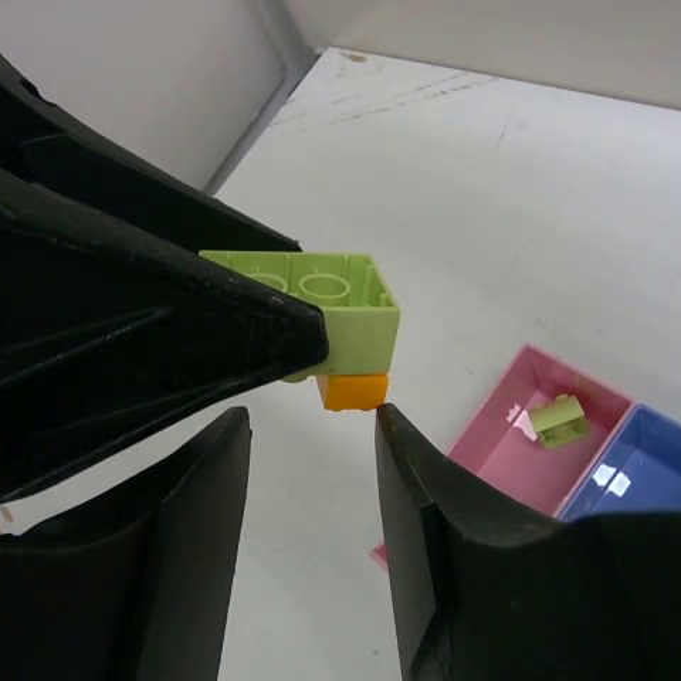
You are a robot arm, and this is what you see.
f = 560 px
Operator: How close are the fingertips to the blue bin at <656, 467>, distance-wise?
(A) 0.495 metres
(B) 0.299 metres
Robot: B
Operator: Could you tell me how far to the left or right the pink bin at <501, 450> is from the fingers?
(A) 0.127 metres to the left
(B) 0.127 metres to the right
Robot: B
